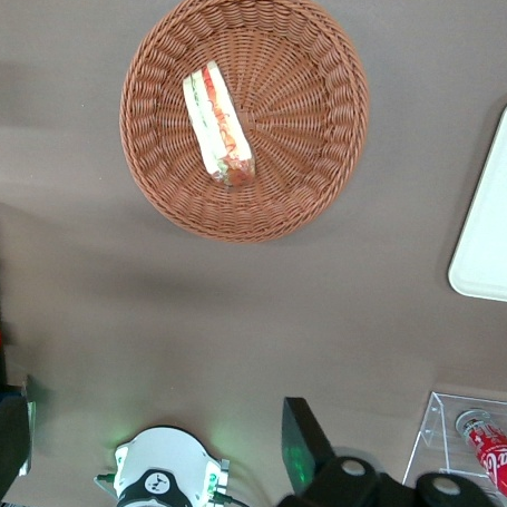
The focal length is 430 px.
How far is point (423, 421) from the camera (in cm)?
67.5
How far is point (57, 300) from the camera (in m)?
0.696
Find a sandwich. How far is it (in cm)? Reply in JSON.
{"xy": [218, 124], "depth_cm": 47.7}
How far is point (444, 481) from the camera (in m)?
0.096
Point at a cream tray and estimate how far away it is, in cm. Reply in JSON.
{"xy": [506, 215], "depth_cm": 55.5}
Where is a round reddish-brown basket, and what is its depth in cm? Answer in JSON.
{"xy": [300, 194], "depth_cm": 55.6}
